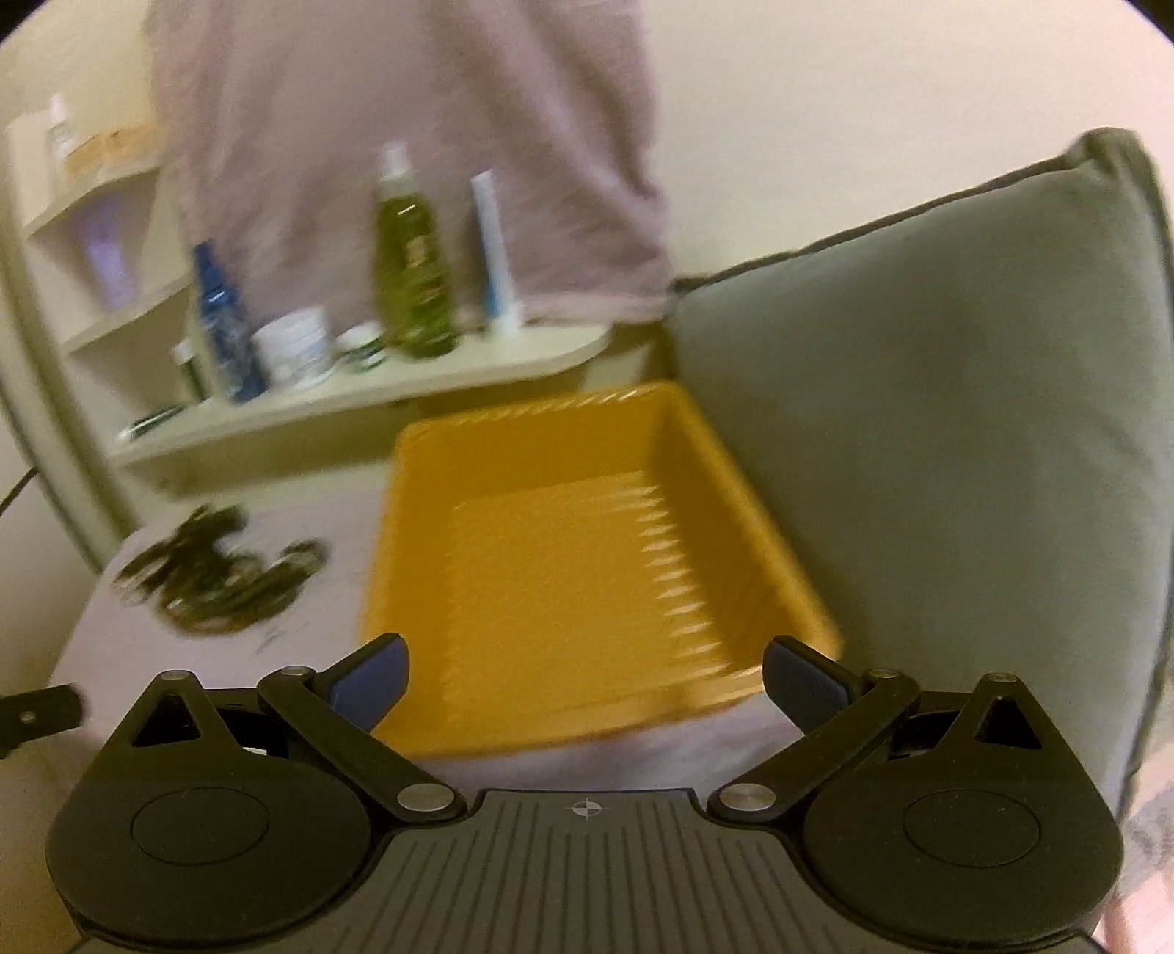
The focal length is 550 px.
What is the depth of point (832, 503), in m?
0.268
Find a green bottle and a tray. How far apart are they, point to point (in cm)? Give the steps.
Green bottle: at (413, 299), depth ~ 37.9 cm
Tray: at (580, 568), depth ~ 35.1 cm
Offset in the image plane ~ 23.4 cm
Depth offset = 37.9 - 35.1 = 2.8 cm
Straight-line distance = sqrt(offset in the image plane**2 + depth offset**2) = sqrt(23.4**2 + 2.8**2) = 23.6 cm
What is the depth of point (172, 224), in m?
0.340
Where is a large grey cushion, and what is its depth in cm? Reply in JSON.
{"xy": [943, 389], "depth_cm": 20.8}
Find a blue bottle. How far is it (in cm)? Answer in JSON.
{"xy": [221, 316], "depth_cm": 35.8}
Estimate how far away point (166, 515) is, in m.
0.461
